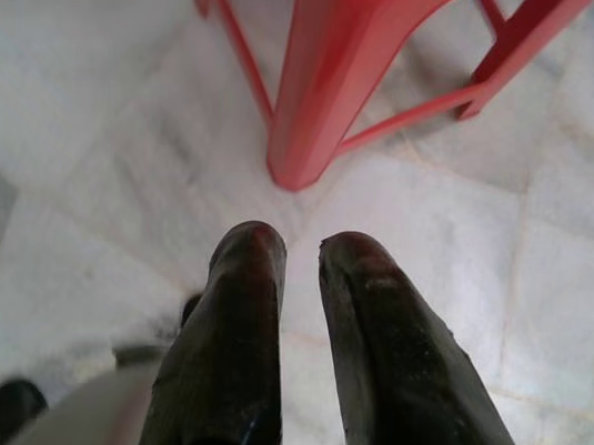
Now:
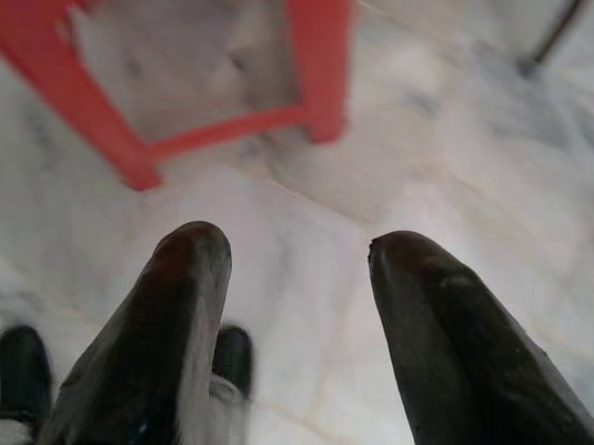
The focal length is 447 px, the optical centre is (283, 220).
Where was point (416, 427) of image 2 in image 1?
on the gripper
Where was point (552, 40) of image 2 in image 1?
out of view
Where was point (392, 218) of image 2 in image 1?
[538, 181]
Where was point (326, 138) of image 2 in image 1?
[473, 113]
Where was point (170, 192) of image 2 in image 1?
[325, 187]
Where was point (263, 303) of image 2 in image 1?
[435, 282]
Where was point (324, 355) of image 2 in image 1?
[501, 322]
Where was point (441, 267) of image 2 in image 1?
on the gripper
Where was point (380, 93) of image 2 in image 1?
hidden
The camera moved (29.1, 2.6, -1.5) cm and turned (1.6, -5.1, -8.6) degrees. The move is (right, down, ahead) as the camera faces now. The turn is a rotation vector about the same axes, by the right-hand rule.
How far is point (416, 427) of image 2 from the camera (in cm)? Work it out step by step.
Match in image 1: it moves with the camera, so can't triangulate
Depth: about 7.6 cm
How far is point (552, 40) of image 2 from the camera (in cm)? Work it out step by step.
Match in image 1: out of view, so can't triangulate
Depth: about 62.4 cm
